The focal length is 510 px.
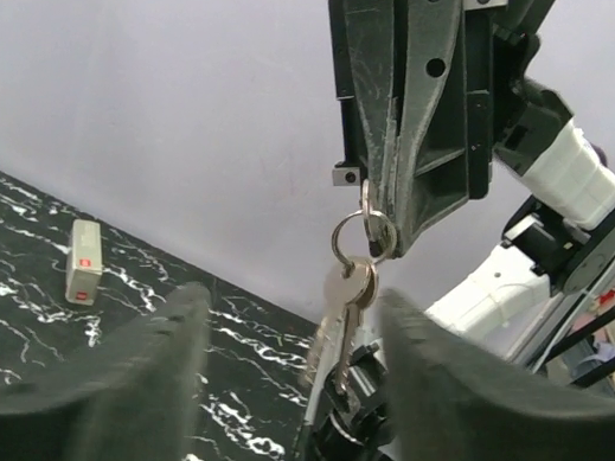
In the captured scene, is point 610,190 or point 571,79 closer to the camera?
point 610,190

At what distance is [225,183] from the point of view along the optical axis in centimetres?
80.1

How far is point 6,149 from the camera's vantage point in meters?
0.856

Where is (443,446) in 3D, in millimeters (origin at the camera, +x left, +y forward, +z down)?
(-22, 82, 35)

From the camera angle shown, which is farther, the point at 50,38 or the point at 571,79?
the point at 50,38

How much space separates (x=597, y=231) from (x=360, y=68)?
39.0 centimetres

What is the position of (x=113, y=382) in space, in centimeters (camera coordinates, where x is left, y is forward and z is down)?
(3.0, 7.7, 2.3)

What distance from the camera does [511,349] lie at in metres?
0.821

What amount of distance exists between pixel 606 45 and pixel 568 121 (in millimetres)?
376

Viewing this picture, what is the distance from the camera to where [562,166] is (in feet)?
1.390

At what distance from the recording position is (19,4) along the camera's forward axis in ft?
2.491

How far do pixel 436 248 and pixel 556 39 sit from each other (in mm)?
327

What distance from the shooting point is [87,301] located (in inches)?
25.76

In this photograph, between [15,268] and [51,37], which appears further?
[51,37]

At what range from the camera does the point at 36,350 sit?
563 mm

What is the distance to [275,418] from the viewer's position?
0.624 metres

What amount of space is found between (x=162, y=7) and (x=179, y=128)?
171 mm
